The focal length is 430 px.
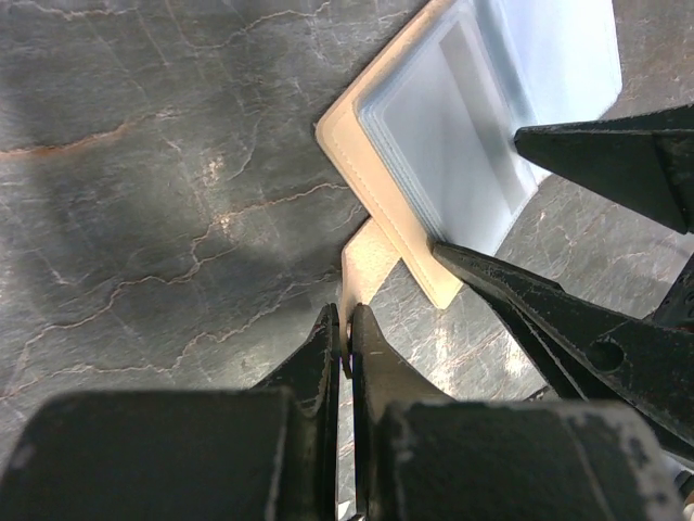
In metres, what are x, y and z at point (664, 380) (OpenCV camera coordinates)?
(0.066, 0.025, 0.089)

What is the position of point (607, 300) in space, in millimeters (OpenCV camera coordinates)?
(184, 28, 305)

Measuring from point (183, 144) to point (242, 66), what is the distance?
0.088 feet

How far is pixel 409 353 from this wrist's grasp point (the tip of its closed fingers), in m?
0.055

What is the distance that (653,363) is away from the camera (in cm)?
9.3

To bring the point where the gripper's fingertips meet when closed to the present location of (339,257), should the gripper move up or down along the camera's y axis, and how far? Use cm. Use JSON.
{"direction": "up", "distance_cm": 2.1}

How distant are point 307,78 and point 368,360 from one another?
85mm

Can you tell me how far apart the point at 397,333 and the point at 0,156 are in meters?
0.143

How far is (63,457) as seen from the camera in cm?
3.2

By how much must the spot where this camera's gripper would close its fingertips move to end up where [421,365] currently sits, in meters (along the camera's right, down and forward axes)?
(0.034, 0.029, 0.050)

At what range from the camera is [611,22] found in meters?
0.207

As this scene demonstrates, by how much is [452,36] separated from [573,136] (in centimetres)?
5.5

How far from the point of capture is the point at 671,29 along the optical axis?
0.247 meters

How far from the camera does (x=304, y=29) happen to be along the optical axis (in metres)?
0.122

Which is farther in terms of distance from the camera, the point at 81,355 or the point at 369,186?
the point at 369,186

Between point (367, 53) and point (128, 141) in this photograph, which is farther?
point (367, 53)

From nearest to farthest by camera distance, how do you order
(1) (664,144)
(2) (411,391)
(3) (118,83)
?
(2) (411,391) < (3) (118,83) < (1) (664,144)

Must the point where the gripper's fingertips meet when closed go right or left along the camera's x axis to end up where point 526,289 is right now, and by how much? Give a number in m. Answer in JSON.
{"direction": "right", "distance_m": 0.055}

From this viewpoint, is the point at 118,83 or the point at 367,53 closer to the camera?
the point at 118,83

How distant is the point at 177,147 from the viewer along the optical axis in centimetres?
11.2

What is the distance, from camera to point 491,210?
7.20 inches

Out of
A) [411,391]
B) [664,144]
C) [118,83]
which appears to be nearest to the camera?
[411,391]

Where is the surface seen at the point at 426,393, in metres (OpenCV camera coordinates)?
(0.014, 0.024, 0.079)

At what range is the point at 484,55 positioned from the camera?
0.158 m

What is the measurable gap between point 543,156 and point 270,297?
121 millimetres

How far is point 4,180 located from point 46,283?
2.6cm

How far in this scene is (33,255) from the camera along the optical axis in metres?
0.101
